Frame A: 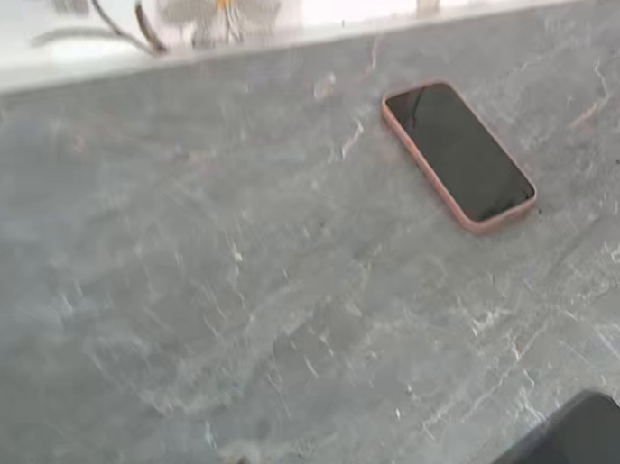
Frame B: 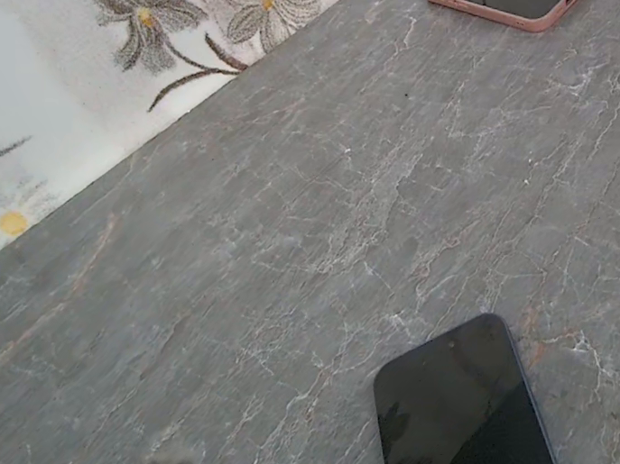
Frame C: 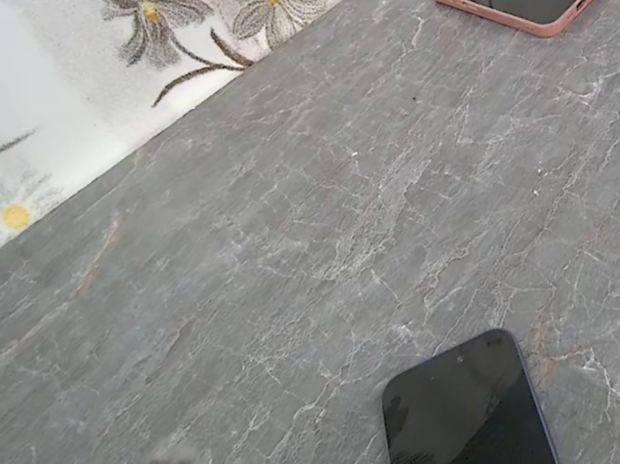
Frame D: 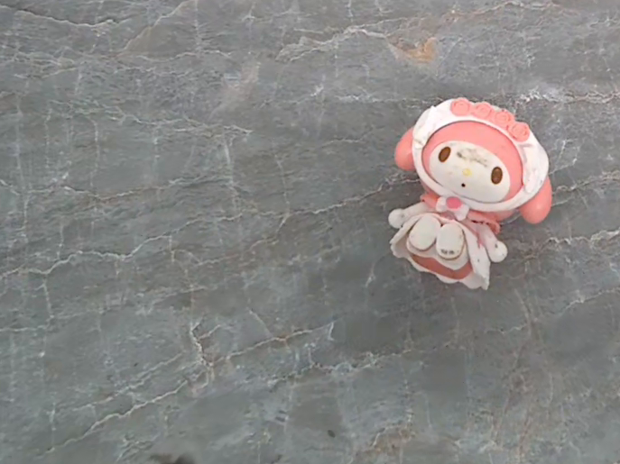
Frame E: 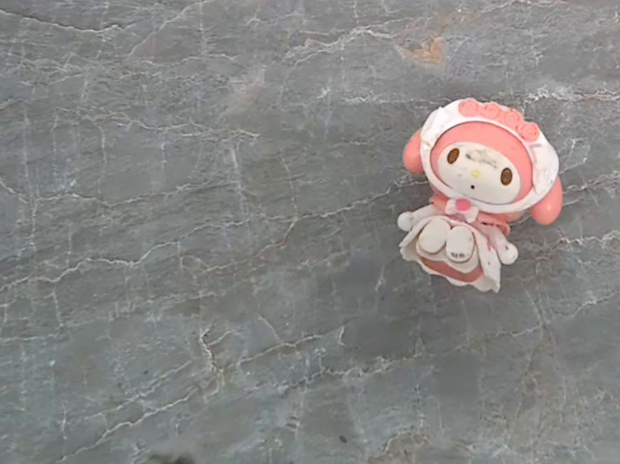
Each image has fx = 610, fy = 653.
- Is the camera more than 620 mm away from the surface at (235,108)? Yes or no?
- No
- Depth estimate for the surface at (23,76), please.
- 291 mm
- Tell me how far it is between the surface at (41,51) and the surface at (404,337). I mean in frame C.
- 407 mm
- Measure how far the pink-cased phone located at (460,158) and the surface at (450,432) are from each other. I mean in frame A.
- 208 mm
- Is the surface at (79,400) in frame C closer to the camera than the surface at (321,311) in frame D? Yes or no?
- No
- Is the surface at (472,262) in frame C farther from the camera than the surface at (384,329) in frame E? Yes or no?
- Yes
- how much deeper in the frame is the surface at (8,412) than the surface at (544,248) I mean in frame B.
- 147 mm
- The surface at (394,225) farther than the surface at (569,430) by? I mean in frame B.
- 125 mm
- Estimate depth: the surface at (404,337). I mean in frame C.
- 328 mm
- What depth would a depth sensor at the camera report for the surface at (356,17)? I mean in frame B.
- 562 mm
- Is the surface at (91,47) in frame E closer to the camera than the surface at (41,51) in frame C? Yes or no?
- Yes
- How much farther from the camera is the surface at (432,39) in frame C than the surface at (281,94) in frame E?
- 217 mm
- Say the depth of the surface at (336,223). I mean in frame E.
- 244 mm
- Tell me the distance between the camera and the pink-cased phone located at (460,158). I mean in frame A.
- 488 mm
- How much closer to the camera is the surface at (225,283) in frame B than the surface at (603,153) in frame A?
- 87 mm
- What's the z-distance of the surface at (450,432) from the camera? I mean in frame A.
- 376 mm
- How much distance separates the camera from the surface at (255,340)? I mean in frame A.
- 412 mm
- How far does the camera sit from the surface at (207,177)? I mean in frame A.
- 485 mm
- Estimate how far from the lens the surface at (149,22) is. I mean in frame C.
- 590 mm
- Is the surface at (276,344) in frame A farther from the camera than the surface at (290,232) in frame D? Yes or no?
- Yes
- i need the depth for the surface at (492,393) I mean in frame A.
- 388 mm
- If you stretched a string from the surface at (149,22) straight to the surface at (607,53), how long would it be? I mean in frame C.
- 407 mm
